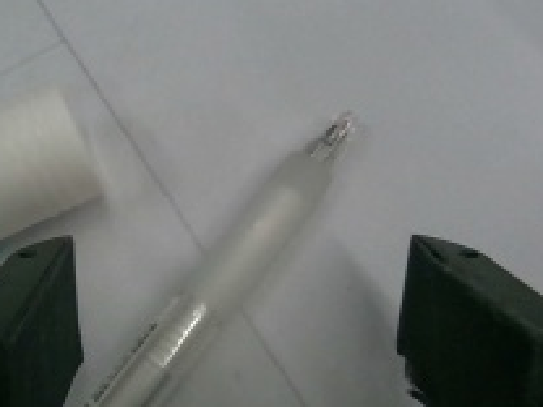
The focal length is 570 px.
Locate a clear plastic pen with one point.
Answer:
(212, 296)

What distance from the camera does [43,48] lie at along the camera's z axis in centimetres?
14.2

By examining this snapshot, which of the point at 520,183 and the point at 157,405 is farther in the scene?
the point at 520,183

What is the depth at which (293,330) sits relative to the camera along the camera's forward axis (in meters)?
0.12

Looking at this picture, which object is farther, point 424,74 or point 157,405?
point 424,74

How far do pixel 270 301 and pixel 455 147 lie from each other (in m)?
0.06

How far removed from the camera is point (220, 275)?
4.68 inches

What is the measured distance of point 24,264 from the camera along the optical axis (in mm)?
81

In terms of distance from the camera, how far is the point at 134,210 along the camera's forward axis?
0.12 metres

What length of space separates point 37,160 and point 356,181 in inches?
2.71

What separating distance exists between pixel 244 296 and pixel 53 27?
87mm

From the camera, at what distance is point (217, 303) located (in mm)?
117

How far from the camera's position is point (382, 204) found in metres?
0.13

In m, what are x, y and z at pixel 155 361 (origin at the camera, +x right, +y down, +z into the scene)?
(-0.023, 0.032, 0.110)

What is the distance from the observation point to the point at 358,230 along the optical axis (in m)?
0.13

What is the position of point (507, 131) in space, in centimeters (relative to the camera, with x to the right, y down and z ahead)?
(5.2, -1.6, 13.8)
